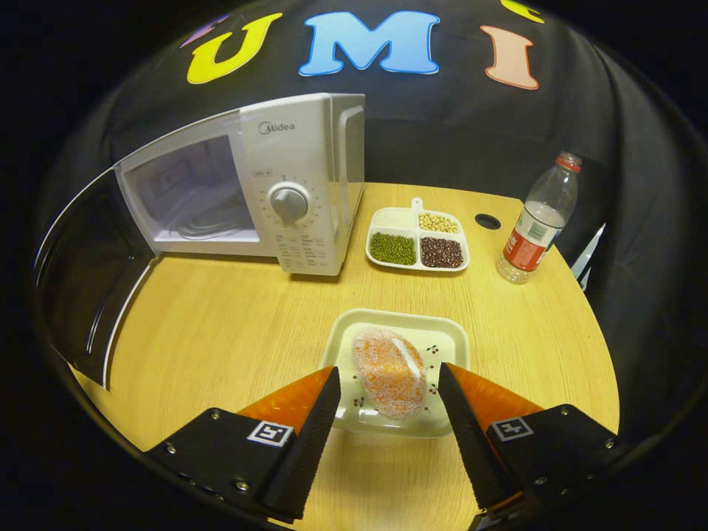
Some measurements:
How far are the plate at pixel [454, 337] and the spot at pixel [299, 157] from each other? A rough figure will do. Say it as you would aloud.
Twenty-six centimetres.
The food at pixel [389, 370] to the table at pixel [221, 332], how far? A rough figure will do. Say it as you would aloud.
Twenty-two centimetres.
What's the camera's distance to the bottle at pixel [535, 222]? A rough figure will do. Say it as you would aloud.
Twenty-one centimetres.
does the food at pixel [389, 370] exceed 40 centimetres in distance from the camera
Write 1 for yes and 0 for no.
0
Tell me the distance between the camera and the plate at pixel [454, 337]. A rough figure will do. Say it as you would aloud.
Twenty-four centimetres.
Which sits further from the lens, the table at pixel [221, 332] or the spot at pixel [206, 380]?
The table at pixel [221, 332].
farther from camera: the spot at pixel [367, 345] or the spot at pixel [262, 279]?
The spot at pixel [262, 279].
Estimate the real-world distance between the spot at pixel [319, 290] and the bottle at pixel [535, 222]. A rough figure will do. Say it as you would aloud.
Twenty-nine centimetres.
